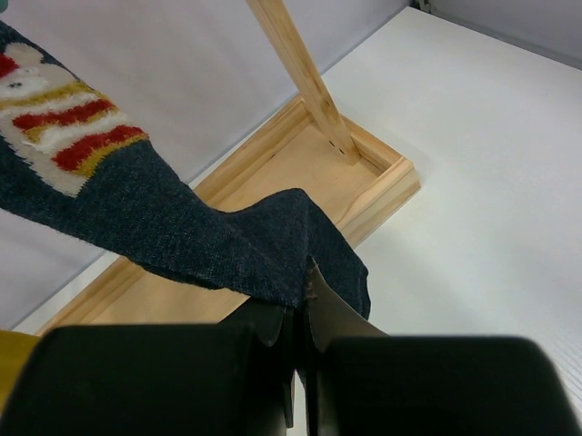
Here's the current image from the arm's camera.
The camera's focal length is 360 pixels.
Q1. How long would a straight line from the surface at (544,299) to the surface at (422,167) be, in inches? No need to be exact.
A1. 8

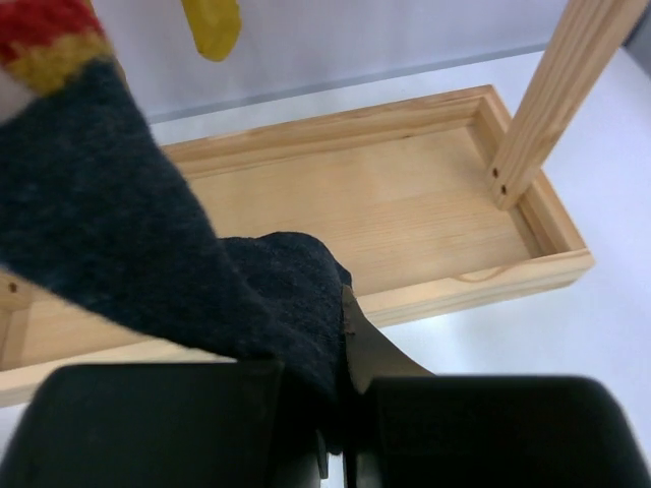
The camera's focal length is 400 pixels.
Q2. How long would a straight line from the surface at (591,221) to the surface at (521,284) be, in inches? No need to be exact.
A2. 6

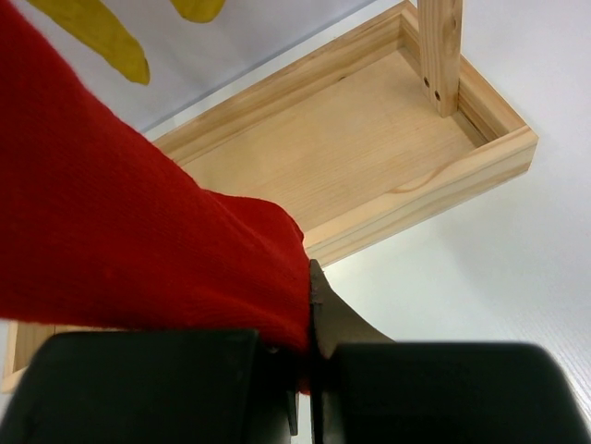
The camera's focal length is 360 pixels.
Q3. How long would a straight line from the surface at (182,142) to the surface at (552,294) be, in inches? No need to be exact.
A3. 17

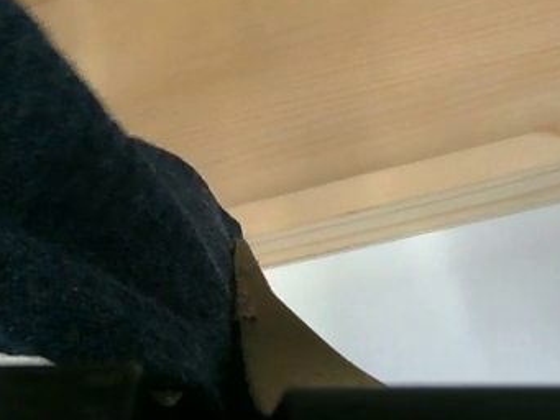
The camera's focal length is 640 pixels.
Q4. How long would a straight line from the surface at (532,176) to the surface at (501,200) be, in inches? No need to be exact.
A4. 1

